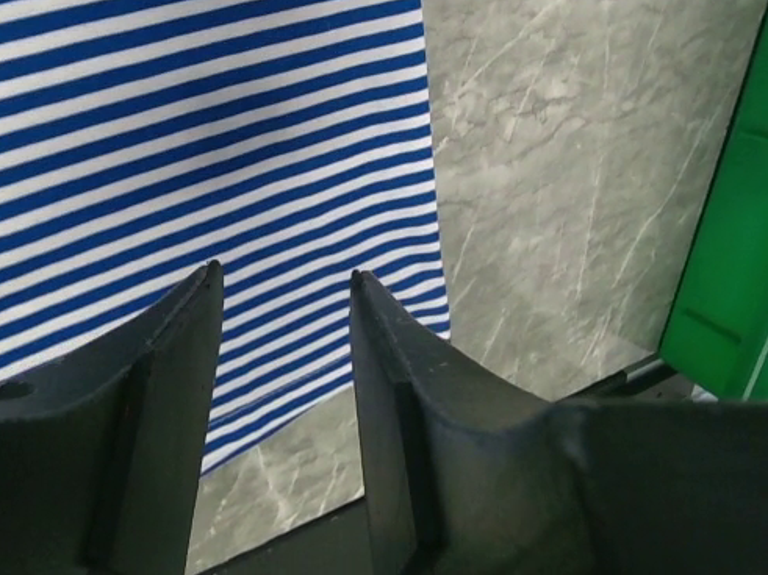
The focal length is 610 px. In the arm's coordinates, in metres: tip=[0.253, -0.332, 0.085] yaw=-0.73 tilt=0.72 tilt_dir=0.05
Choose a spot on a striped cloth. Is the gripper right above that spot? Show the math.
Striped cloth: at (118, 57)
Spot straight below the gripper: (182, 191)
Error right in the picture ~ -0.017 m
Error up in the picture ~ 0.046 m
Picture right, in the arm's axes = (cos(yaw), sin(yaw)) = (cos(-0.73), sin(-0.73)) = (0.745, -0.667)
Picture up, in the arm's axes = (-sin(yaw), cos(yaw)) = (0.667, 0.745)
Move = error right * picture right + error up * picture up = -0.017 * (0.745, -0.667) + 0.046 * (0.667, 0.745) = (0.018, 0.046) m
Target = tip + move = (0.253, -0.332) + (0.018, 0.046) = (0.271, -0.286) m
Distance to move = sqrt(0.018**2 + 0.046**2) = 0.049 m
Lined up (within 0.02 m)? 0.049 >= 0.02, so no
